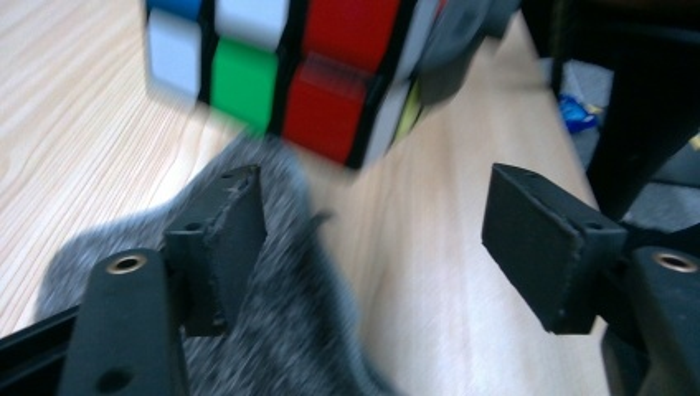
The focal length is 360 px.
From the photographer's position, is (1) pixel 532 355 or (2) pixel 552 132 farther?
(2) pixel 552 132

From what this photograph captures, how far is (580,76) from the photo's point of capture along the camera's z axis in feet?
4.525

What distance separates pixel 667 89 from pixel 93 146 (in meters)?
0.453

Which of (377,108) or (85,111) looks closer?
(377,108)

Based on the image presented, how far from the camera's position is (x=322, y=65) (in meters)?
0.064

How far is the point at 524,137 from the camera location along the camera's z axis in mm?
247

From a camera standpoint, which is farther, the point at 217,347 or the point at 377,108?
the point at 217,347

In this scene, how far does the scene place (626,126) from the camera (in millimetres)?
356

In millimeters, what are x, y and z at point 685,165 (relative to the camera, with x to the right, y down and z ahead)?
(1055, -102, 1118)

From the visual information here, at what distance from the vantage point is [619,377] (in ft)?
0.202

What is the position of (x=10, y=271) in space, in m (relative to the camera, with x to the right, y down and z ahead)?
(-0.165, 0.035, 0.173)

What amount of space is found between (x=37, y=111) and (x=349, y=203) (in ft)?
0.738

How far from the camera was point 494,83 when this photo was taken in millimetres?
285

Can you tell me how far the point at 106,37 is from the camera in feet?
0.992

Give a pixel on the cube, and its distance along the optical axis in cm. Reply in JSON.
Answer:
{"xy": [297, 66], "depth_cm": 6.4}

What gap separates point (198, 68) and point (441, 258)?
150 millimetres

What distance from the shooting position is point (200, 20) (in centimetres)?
6.9

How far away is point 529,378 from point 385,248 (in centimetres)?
8.6
